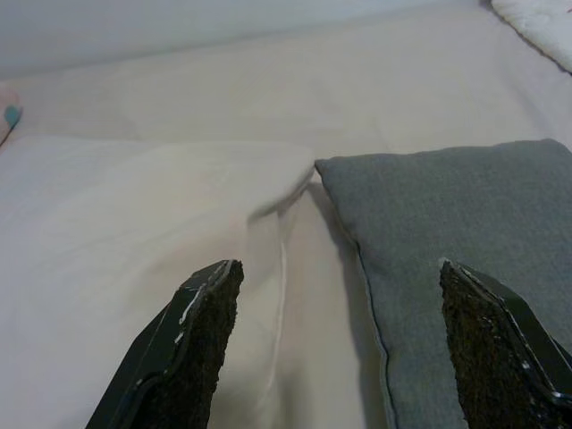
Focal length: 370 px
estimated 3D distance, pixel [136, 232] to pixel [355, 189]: 20 centimetres
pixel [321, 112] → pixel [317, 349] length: 36 centimetres
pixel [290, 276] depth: 37 centimetres
